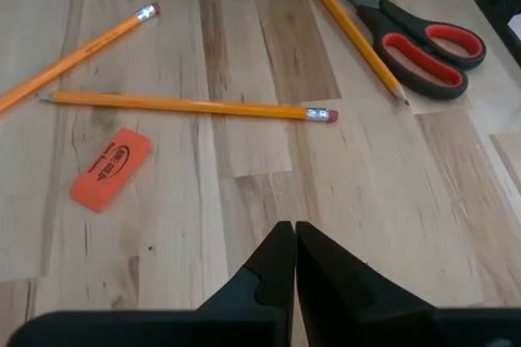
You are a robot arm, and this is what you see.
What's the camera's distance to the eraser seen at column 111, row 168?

Roughly 0.196 m.

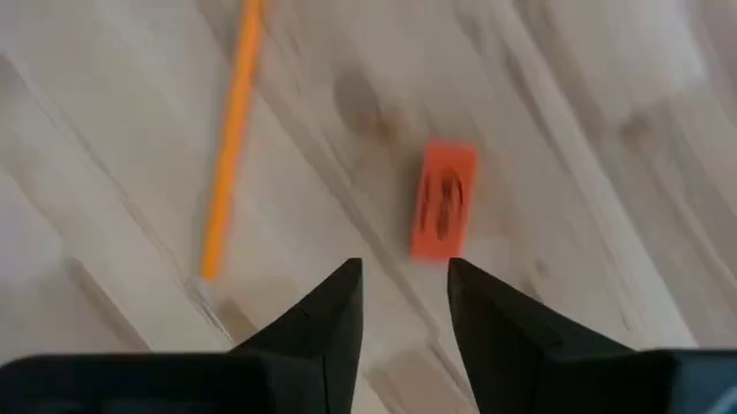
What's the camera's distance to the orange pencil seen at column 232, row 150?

Roughly 0.151 m.

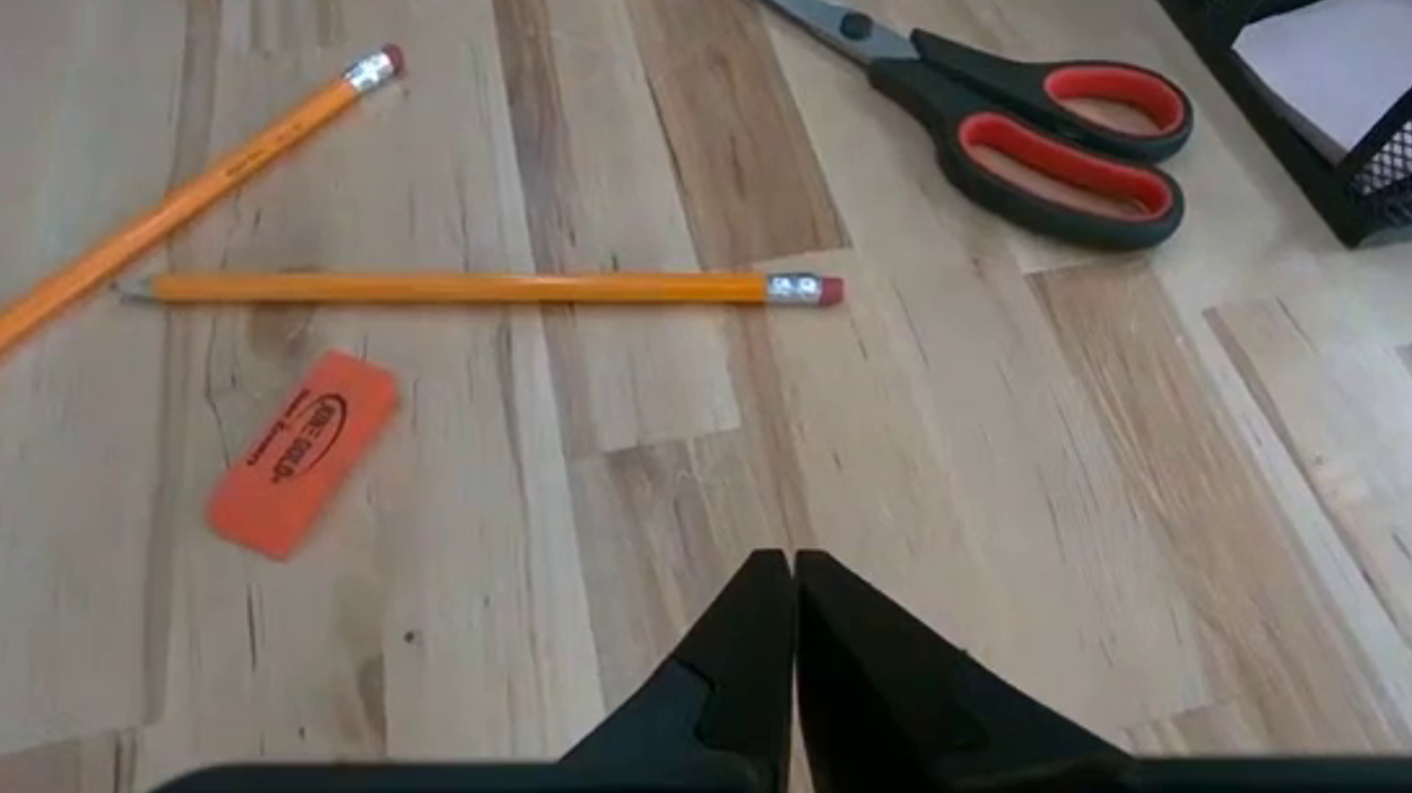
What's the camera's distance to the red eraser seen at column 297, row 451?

Roughly 0.193 m.

